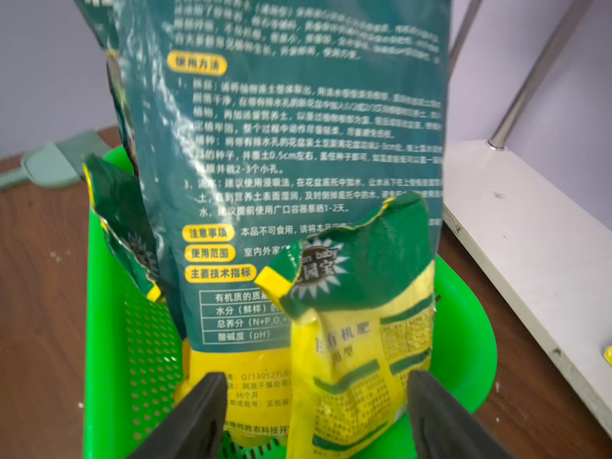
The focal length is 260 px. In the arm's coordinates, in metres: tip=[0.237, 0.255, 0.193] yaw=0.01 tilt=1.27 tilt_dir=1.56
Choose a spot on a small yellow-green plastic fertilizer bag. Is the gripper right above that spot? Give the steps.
Small yellow-green plastic fertilizer bag: at (362, 366)
Where the gripper would land: (302, 436)
Error right in the picture ≈ 0.032 m
Error up in the picture ≈ 0.028 m
Picture right, in the arm's axes = (cos(yaw), sin(yaw)) = (cos(0.01), sin(0.01)) = (1.000, 0.010)
Picture up, in the arm's axes = (-sin(yaw), cos(yaw)) = (-0.010, 1.000)
Move = error right * picture right + error up * picture up = 0.032 * (1.000, 0.010) + 0.028 * (-0.010, 1.000) = (0.032, 0.028) m
Target = tip + move = (0.237, 0.255) + (0.032, 0.028) = (0.269, 0.283) m
Distance to move = sqrt(0.032^2 + 0.028^2) = 0.043 m
Lined up (within 0.02 m)? 0.043 >= 0.02, so no
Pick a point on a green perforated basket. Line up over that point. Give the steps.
Green perforated basket: at (113, 366)
Where the gripper would land: (302, 436)
Error right in the picture ≈ -0.121 m
Error up in the picture ≈ 0.034 m
Picture right, in the arm's axes = (cos(yaw), sin(yaw)) = (cos(0.01), sin(0.01)) = (1.000, 0.010)
Picture up, in the arm's axes = (-sin(yaw), cos(yaw)) = (-0.010, 1.000)
Move = error right * picture right + error up * picture up = -0.121 * (1.000, 0.010) + 0.034 * (-0.010, 1.000) = (-0.121, 0.033) m
Target = tip + move = (0.237, 0.255) + (-0.121, 0.033) = (0.116, 0.288) m
Distance to move = sqrt((-0.121)^2 + 0.033^2) = 0.125 m
Lined up to begin with (within 0.02 m)? 0.125 >= 0.02, so no
